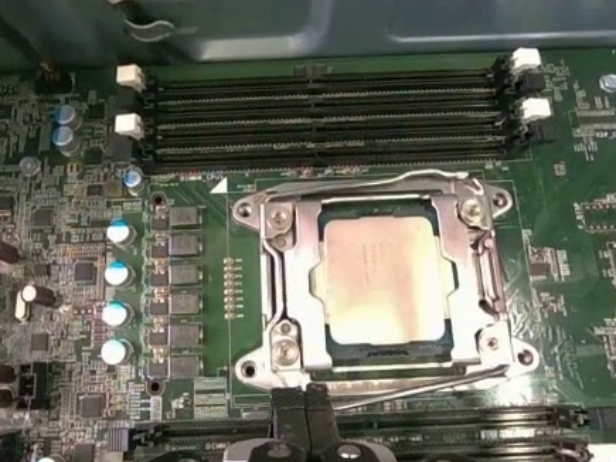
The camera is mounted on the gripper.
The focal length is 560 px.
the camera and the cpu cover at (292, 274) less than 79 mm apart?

No.

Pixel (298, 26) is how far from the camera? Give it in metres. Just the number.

0.207

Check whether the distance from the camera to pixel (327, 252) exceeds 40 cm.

No.

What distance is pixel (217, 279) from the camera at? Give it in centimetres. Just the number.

19.9

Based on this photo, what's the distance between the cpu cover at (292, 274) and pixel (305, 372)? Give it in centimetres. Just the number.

3.3

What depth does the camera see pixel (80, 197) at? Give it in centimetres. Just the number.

20.3

